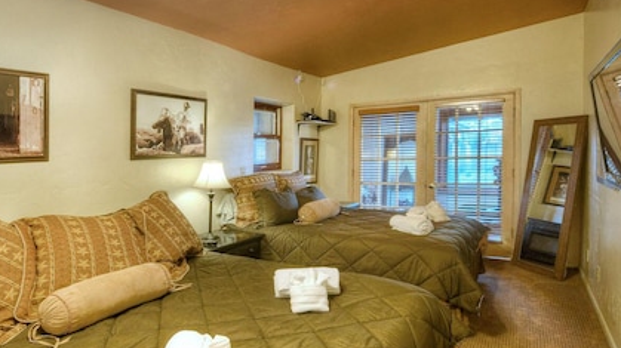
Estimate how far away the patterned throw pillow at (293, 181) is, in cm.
432.8
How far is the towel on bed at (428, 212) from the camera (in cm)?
364.1
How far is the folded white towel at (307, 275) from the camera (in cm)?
188.1
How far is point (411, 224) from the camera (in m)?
3.252
